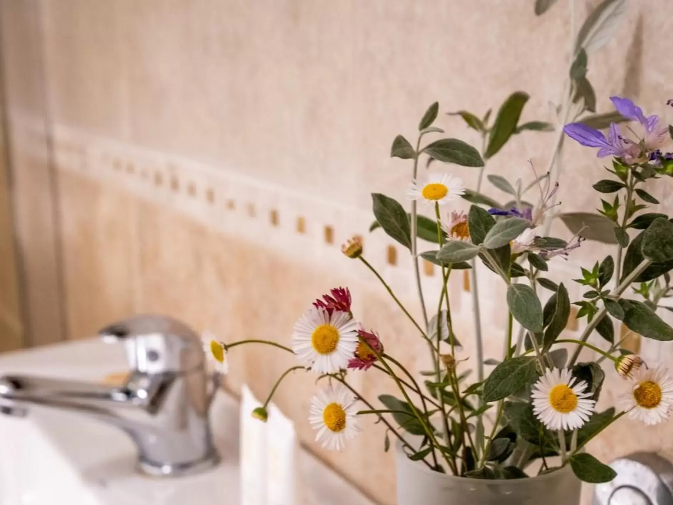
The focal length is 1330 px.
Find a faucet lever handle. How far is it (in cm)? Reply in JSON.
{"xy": [157, 344], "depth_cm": 82.3}
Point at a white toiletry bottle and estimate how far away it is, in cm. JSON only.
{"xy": [287, 495], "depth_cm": 70.3}
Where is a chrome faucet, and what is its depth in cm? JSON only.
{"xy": [142, 398], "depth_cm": 82.4}
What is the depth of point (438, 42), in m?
0.636
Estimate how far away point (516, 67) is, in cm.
59.1
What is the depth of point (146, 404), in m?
0.825
